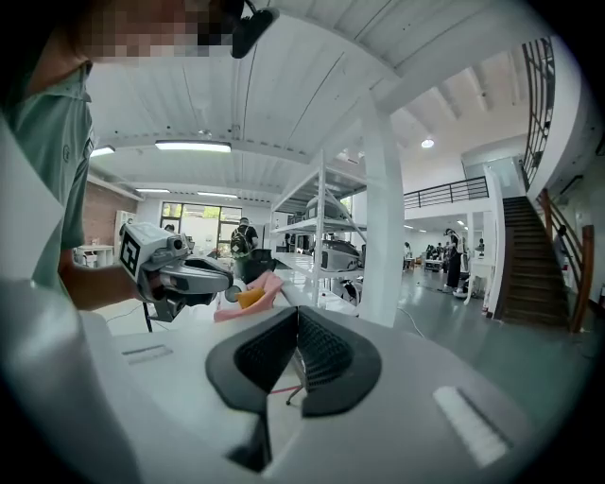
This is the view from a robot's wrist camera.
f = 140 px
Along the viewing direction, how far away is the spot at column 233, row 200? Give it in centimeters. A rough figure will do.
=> roughly 494 centimeters
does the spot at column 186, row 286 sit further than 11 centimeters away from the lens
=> yes
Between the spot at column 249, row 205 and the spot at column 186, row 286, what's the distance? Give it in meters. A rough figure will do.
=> roughly 5.49 meters
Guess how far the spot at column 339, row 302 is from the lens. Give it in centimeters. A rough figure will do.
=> roughly 147 centimeters
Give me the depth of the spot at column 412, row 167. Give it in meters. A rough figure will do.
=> roughly 4.94 meters
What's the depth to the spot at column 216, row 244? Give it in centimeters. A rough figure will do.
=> roughly 477 centimeters
